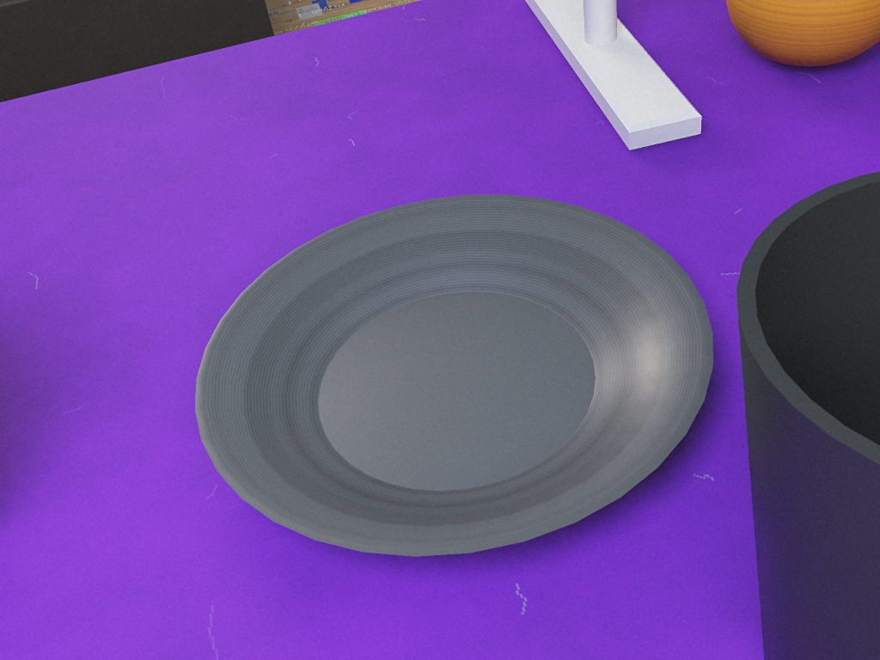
[request] whats closer to the camera the plate near (454,375) or the spot at pixel (307,153)
[reply] The plate near (454,375)
[request] Pick the nearer of the spot at pixel (288,1) and the spot at pixel (441,296).
[reply] The spot at pixel (441,296)
[request] Tell me the distance from the viewpoint to the spot at pixel (874,394). No need to be exact.
[reply] 21 centimetres
[request] Between the spot at pixel (155,399) and the spot at pixel (785,28), which is at greater depth?
[reply] The spot at pixel (785,28)
